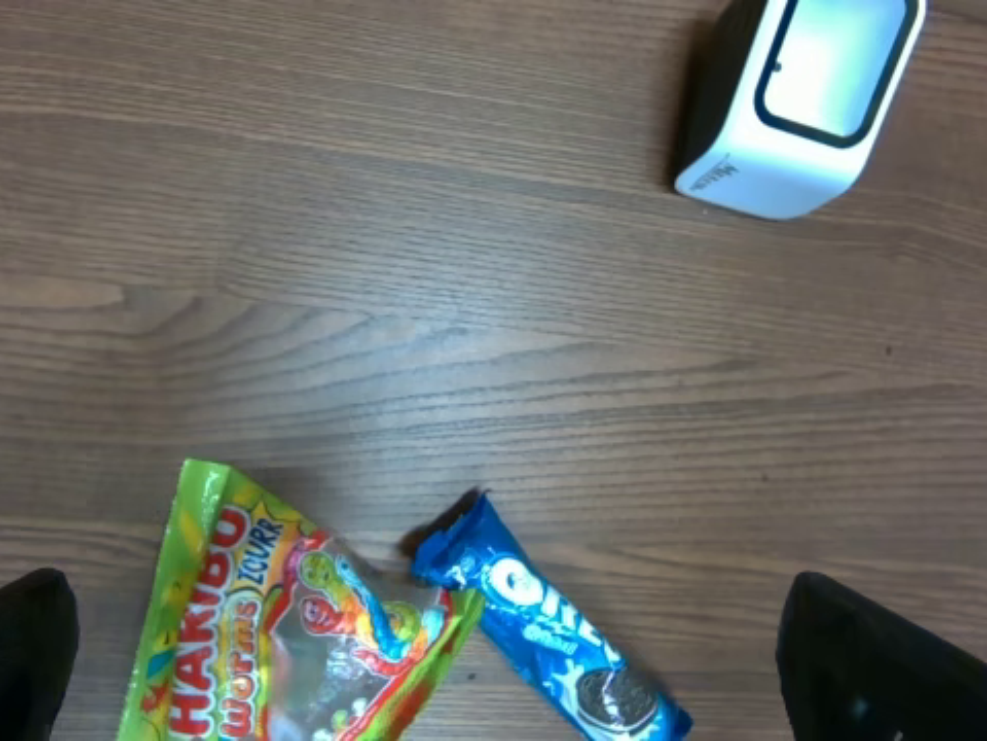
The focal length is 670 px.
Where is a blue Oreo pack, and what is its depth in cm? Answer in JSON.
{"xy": [564, 657], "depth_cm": 35.0}
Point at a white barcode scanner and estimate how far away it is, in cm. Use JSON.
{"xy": [807, 60], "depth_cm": 34.4}
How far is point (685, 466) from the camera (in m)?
0.407
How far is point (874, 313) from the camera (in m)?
0.436
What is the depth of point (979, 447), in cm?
44.8
